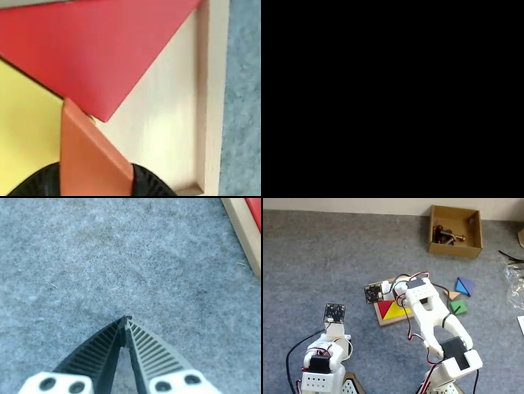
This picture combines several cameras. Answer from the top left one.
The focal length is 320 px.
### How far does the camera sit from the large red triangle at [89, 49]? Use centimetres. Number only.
12.3

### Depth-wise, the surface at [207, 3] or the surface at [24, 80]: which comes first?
surface at [24, 80]

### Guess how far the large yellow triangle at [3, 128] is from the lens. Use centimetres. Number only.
12.0

